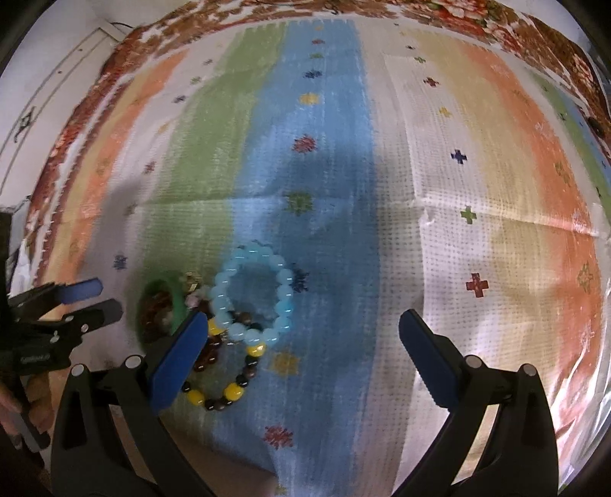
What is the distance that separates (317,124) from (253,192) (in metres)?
0.09

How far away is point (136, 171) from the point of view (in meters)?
0.23

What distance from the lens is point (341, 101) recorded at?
7.92 inches

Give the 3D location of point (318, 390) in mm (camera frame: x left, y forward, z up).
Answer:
(-9, 136, -95)

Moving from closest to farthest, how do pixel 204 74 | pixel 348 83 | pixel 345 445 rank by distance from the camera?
pixel 345 445, pixel 348 83, pixel 204 74

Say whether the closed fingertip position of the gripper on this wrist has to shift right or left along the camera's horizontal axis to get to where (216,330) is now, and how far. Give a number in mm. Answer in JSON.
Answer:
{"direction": "left", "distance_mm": 62}

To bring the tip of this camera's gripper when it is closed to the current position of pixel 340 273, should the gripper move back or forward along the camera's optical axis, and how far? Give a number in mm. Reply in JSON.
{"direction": "forward", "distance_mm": 28}

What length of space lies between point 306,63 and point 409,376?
1.131 ft

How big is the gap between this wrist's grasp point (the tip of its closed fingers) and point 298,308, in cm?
2.7

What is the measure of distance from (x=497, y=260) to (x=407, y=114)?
15.6 cm

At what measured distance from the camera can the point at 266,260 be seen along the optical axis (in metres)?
0.17

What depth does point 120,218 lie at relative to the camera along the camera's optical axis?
0.21 m

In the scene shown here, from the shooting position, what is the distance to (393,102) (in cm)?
19.3

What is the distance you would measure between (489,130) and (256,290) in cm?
28.4

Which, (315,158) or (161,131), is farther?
(161,131)

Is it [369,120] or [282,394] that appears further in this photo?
[369,120]

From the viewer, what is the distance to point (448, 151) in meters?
0.17

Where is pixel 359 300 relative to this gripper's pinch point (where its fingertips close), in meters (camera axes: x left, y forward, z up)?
(-0.035, 0.021, 0.002)

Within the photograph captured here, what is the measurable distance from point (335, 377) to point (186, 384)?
0.12m

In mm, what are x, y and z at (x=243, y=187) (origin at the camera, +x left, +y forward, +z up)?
(52, 188, 50)

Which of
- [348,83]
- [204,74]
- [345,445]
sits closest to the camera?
[345,445]

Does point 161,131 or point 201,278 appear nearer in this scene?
point 201,278

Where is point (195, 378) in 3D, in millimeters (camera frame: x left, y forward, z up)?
(88, 152, -105)

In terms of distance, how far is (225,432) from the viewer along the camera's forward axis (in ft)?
0.44

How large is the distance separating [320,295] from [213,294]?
3.10 inches

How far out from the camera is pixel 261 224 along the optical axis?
0.580 feet

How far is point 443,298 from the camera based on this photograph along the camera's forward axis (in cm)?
14.1
